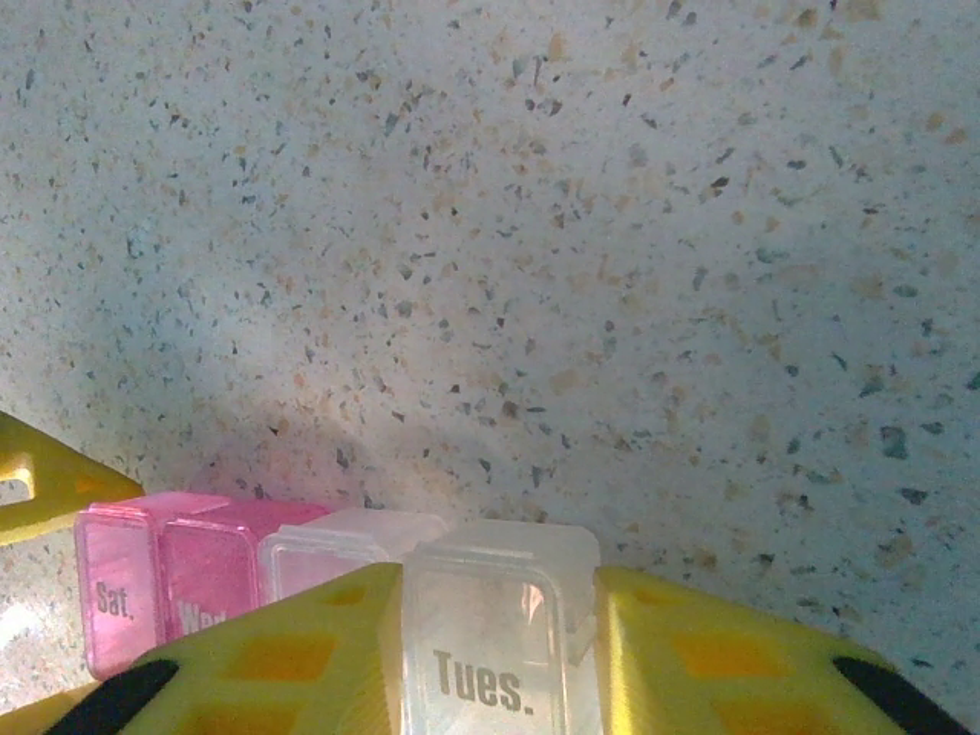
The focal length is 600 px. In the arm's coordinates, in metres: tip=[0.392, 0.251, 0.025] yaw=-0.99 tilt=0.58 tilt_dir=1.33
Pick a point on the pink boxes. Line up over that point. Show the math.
Pink boxes: at (155, 582)
Spot straight below the gripper: (501, 596)
Offset right in the image ≈ -0.073 m
Offset up in the image ≈ -0.007 m, ignoring height (the point only appears above the landing spot because of the viewpoint)
Image right, in the arm's axes = (cos(yaw), sin(yaw)) = (cos(-0.99), sin(-0.99)) = (0.549, -0.836)
Image up, in the arm's axes = (-sin(yaw), cos(yaw)) = (0.836, 0.549)
Move = offset right · image right + offset up · image up = -0.073 · (0.549, -0.836) + (-0.007) · (0.836, 0.549) = (-0.046, 0.057) m
Goal = tip + move = (0.392, 0.251) + (-0.046, 0.057) = (0.346, 0.308) m
Distance to move = √((-0.046)² + 0.057²) = 0.073 m
Lined up to begin with (within 0.02 m)? 0.073 ≥ 0.02, so no
